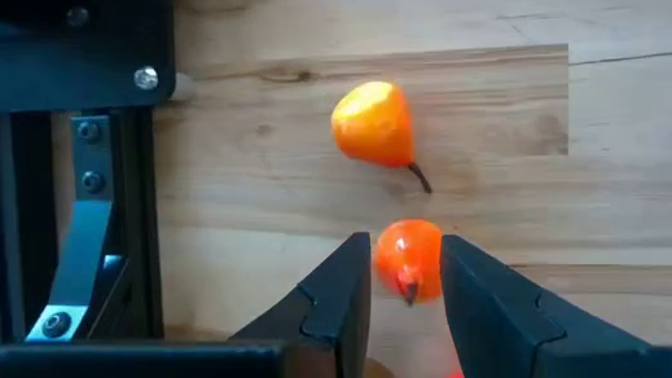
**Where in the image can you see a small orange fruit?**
407,258

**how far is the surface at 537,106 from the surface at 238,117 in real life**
127 mm

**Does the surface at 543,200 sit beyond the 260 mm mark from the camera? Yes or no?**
no

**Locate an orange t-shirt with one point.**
no orange t-shirt in this image

